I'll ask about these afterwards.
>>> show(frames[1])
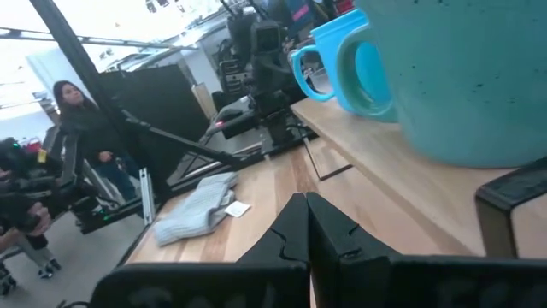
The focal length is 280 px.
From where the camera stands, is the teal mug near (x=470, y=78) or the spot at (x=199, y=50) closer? the teal mug near (x=470, y=78)
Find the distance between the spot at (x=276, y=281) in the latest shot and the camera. 0.035m
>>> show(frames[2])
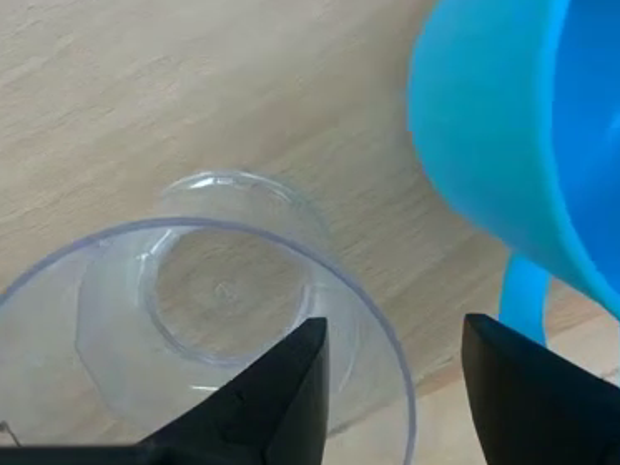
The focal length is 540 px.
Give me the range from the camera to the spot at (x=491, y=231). 0.116m
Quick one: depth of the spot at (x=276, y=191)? 0.163m
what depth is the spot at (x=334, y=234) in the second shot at 0.168m
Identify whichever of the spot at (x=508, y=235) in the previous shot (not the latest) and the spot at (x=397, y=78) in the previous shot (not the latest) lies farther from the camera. the spot at (x=397, y=78) in the previous shot (not the latest)
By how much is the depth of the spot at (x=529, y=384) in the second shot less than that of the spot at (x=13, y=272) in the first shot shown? 3.148m
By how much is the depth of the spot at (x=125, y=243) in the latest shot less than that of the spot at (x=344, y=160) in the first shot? 0.369m
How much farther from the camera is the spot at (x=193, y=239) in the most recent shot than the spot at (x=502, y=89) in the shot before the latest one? 0.051m
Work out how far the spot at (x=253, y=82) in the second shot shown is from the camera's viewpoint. 0.156m
